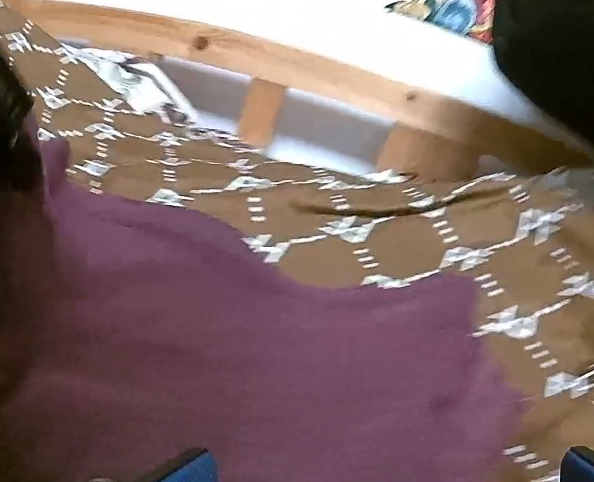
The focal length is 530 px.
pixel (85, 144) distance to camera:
52.3cm
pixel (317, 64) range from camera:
64.7cm
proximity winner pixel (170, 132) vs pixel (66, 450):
Pixel (66, 450)
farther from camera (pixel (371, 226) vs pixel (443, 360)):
Pixel (371, 226)
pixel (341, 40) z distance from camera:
69.0cm
